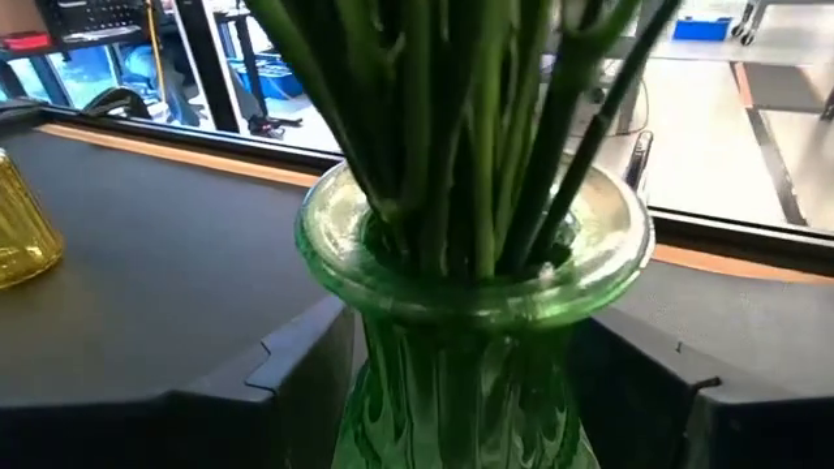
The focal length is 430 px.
Under 0.02 metres from my fingertips to the green vase at (461, 404)? (yes/no) no
Is the yellow vase at (30, 239) left or right of the gripper, and by how much (m)? left 0.251 metres
